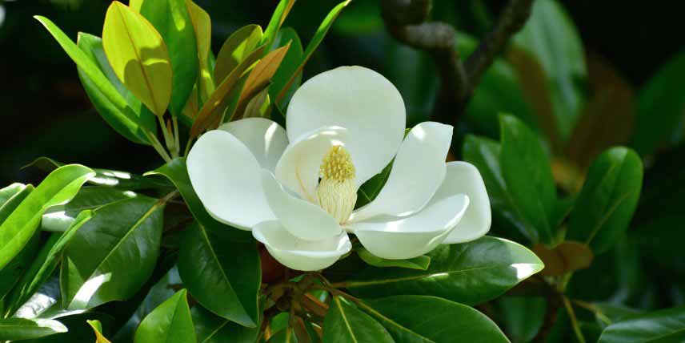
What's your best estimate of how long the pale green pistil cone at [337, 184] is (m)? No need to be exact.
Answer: 0.05 m
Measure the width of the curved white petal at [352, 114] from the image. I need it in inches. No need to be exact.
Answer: 3 in
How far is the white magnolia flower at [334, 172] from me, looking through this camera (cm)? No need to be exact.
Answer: 80 cm
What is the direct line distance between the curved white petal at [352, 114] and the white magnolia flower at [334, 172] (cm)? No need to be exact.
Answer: 5 cm
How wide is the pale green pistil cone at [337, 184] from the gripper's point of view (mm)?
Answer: 25 mm
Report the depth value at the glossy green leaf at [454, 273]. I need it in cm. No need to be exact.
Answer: 79 cm
